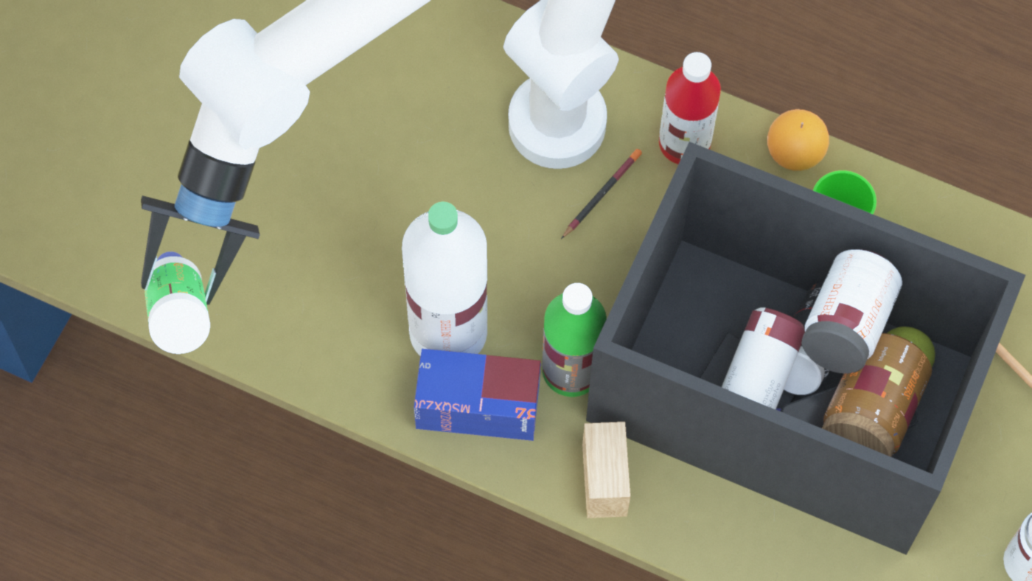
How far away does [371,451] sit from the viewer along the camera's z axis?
3.629m

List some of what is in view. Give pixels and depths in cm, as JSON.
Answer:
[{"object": "box", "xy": [477, 394], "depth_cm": 261.9}]

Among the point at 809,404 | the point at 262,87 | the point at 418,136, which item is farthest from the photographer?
the point at 418,136

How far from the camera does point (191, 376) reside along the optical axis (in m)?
3.674

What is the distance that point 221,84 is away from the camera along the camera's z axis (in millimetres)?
2310

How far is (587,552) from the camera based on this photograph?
3.570m

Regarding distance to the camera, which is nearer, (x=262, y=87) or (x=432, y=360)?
(x=262, y=87)

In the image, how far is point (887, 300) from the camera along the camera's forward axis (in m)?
2.530

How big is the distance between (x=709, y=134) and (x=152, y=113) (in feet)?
2.141

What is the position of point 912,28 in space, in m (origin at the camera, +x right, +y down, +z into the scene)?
(0.644, -0.426, 3.921)

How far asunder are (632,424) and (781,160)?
0.373 metres

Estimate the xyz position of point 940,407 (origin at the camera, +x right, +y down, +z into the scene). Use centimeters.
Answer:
(47.3, 13.0, 269.0)

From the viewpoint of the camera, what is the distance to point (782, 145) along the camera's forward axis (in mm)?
2759

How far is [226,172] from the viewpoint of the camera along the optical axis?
2.347 m

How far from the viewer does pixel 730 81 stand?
3.880 meters

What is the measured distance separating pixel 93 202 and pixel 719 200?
725 mm

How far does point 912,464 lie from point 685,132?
1.479ft

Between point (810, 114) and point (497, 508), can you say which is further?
point (497, 508)
